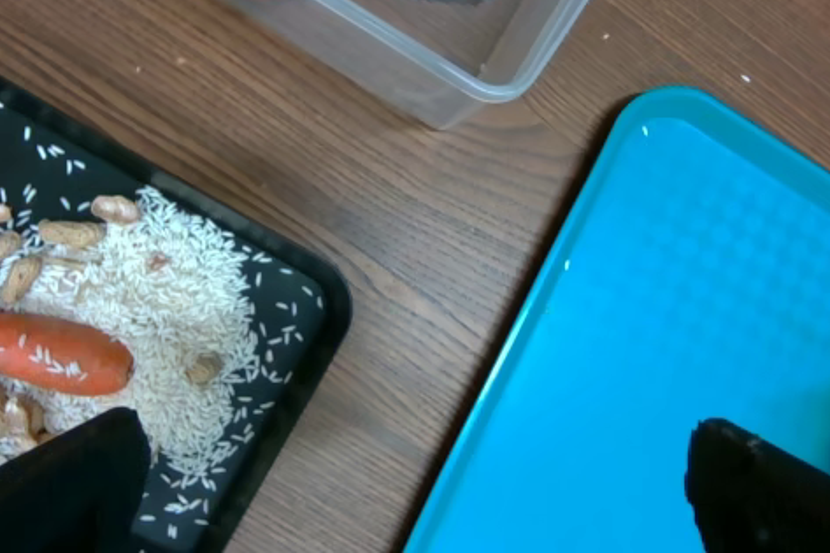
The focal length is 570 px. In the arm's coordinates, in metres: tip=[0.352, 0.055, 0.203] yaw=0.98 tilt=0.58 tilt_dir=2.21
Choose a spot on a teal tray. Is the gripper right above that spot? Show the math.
Teal tray: at (743, 299)
Where the gripper would land: (333, 338)
Gap right in the picture ≈ 0.251 m
Gap up in the picture ≈ 0.021 m
Picture right, in the arm's axes = (cos(yaw), sin(yaw)) = (cos(0.98), sin(0.98)) = (0.557, 0.830)
Picture up, in the arm's axes = (-sin(yaw), cos(yaw)) = (-0.830, 0.557)
Move = gap right × picture right + gap up × picture up = 0.251 × (0.557, 0.830) + 0.021 × (-0.830, 0.557) = (0.122, 0.220) m
New position = tip + move = (0.352, 0.055) + (0.122, 0.220) = (0.474, 0.275) m
Distance to move = √(0.122² + 0.220²) = 0.252 m
Lined up (within 0.02 m)? 0.252 ≥ 0.02, so no
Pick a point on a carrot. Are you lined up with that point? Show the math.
Carrot: at (6, 343)
Where the gripper would land: (333, 338)
Gap right in the picture ≈ -0.146 m
Gap up in the picture ≈ -0.002 m
Picture right, in the arm's axes = (cos(yaw), sin(yaw)) = (cos(0.98), sin(0.98)) = (0.557, 0.830)
Picture up, in the arm's axes = (-sin(yaw), cos(yaw)) = (-0.830, 0.557)
Move = gap right × picture right + gap up × picture up = -0.146 × (0.557, 0.830) + (-0.002) × (-0.830, 0.557) = (-0.080, -0.122) m
New position = tip + move = (0.352, 0.055) + (-0.080, -0.122) = (0.272, -0.067) m
Distance to move = √((-0.080)² + (-0.122)²) = 0.146 m
Lined up (within 0.02 m)? 0.146 ≥ 0.02, so no
